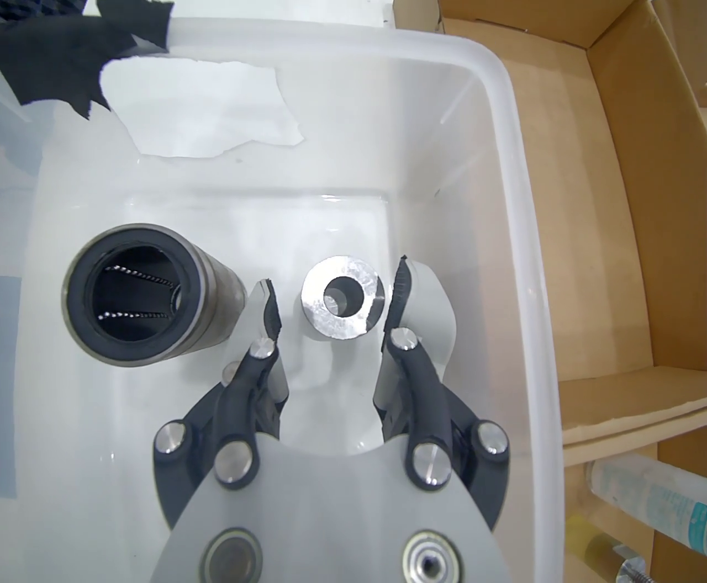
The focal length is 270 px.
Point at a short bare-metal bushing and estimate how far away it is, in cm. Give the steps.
Position in the image: (320, 316)
Edges: (332, 338), (353, 258)
Size in the image = sqrt((353 - 332)**2 + (338 - 258)**2) = 83 px
Physical size ~ 3.8 cm
Depth = focal length * physical size / size in the image = 270 * 3.8 / 83 = 12.4 cm
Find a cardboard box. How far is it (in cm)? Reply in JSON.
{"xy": [585, 231], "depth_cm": 19.7}
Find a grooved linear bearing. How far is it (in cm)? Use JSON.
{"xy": [147, 292], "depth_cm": 12.0}
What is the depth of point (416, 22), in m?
0.160
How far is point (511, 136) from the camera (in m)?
0.089
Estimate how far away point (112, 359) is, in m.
0.088
